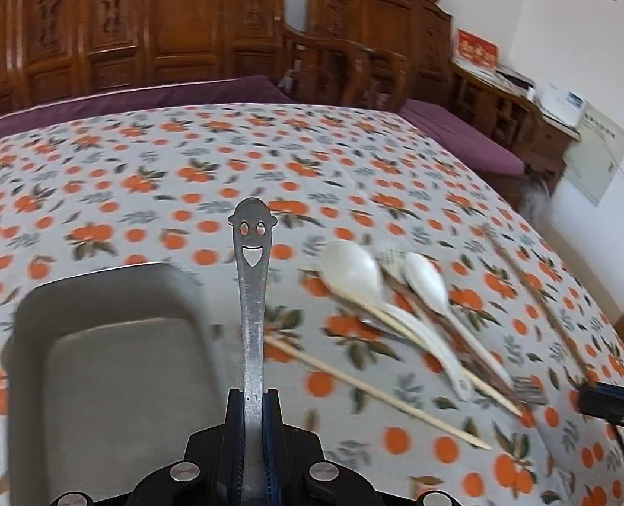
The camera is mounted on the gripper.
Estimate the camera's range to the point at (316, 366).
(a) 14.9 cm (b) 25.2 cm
b

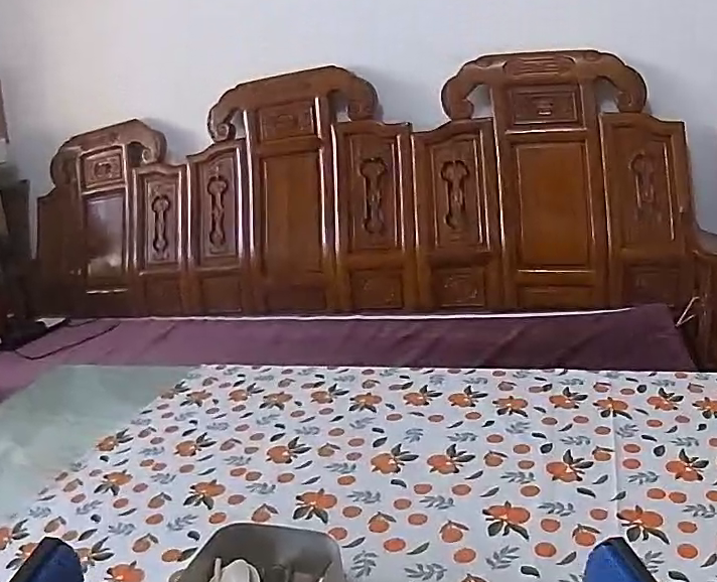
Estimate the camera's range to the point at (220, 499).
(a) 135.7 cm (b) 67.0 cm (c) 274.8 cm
b

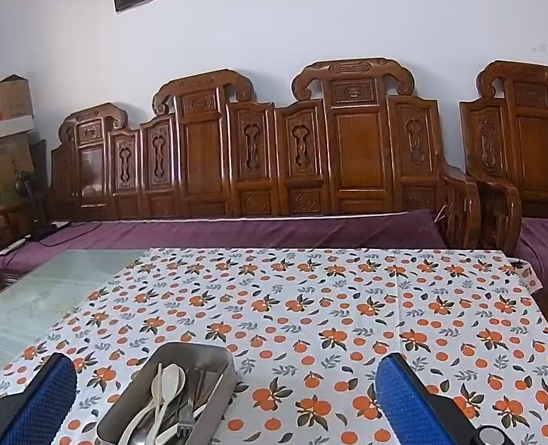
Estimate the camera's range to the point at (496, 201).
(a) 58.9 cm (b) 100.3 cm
b

